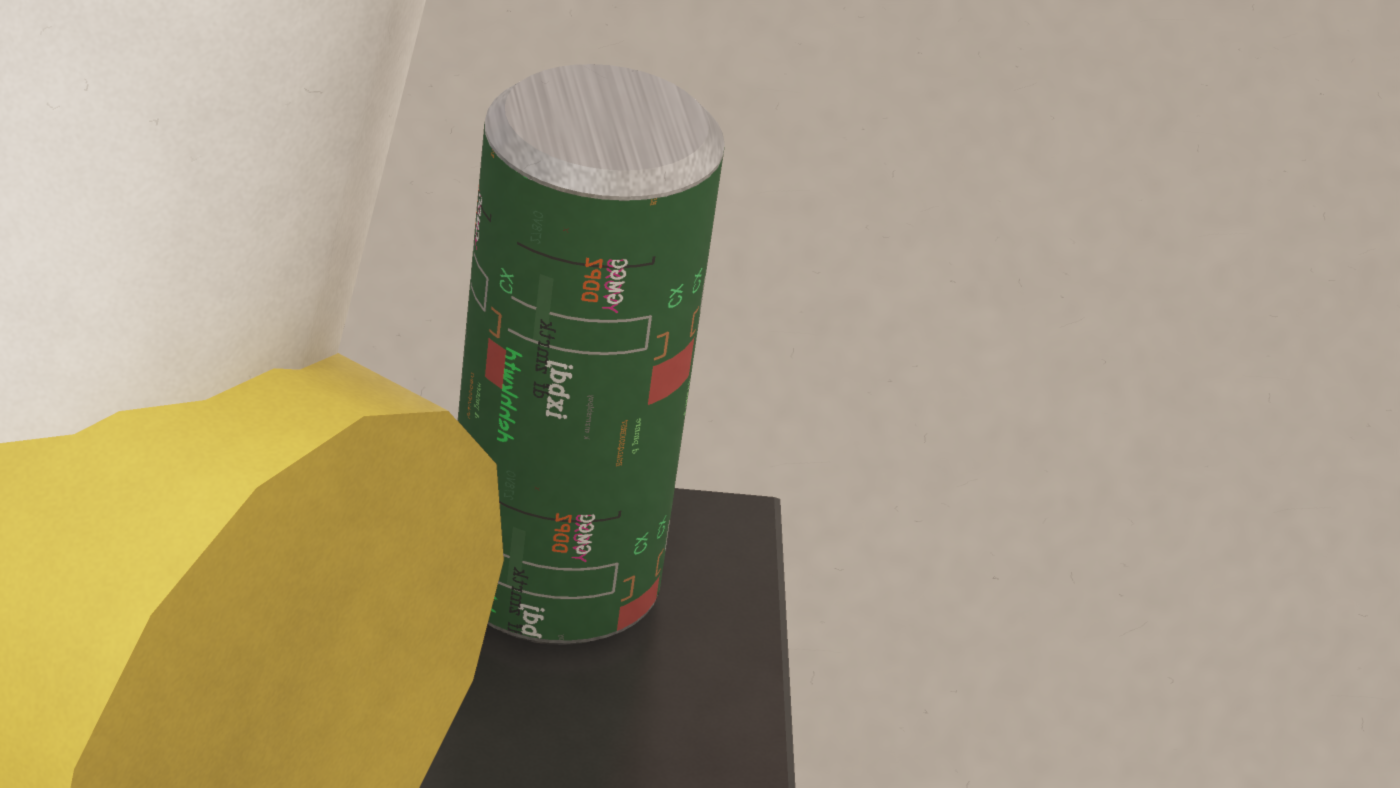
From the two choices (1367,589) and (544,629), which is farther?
(1367,589)

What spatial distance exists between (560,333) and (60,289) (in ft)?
0.841

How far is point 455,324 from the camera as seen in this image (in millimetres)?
2167

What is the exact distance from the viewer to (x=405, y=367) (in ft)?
6.942

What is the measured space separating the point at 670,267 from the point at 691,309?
19mm

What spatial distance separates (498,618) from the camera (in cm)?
69.4

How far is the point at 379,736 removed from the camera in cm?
45.4

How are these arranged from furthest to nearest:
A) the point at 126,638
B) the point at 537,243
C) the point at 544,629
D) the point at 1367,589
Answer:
the point at 1367,589
the point at 544,629
the point at 537,243
the point at 126,638

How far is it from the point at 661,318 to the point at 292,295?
24.2 cm

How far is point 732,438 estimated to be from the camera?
2094 millimetres

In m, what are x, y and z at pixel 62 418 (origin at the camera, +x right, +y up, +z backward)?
(-0.087, -0.003, -0.400)

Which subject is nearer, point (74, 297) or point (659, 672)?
point (74, 297)

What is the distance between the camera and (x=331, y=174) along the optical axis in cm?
40.5

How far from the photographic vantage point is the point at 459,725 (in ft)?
2.211

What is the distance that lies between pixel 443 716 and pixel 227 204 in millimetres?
111

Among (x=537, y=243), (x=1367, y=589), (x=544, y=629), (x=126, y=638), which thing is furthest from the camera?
(x=1367, y=589)

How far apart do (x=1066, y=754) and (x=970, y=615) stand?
0.140 metres

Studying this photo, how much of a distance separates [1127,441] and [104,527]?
5.913 ft

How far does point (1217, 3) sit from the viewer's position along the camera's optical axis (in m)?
2.741

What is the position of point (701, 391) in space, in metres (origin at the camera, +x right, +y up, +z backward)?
(0.001, 0.002, -2.136)

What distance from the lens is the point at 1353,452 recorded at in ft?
7.132

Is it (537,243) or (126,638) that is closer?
(126,638)

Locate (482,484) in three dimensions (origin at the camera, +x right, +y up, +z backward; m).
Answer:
(-0.033, -0.014, -0.447)
